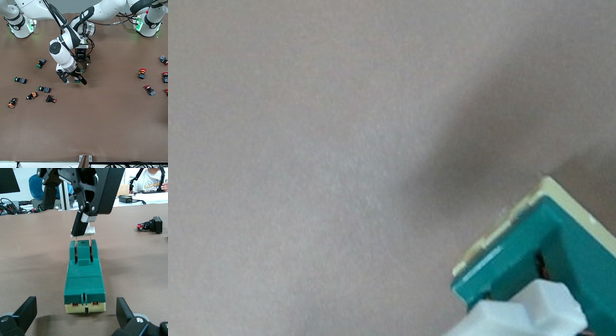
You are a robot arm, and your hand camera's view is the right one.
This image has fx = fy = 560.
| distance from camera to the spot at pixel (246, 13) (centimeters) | 20.4 |
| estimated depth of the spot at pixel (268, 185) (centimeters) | 22.3 |
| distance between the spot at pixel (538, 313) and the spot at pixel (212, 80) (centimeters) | 14.9 |
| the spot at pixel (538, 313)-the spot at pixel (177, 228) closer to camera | spot at pixel (538, 313) |
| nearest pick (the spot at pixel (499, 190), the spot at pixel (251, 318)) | spot at pixel (499, 190) |
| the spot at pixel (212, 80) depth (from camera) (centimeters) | 21.7 |
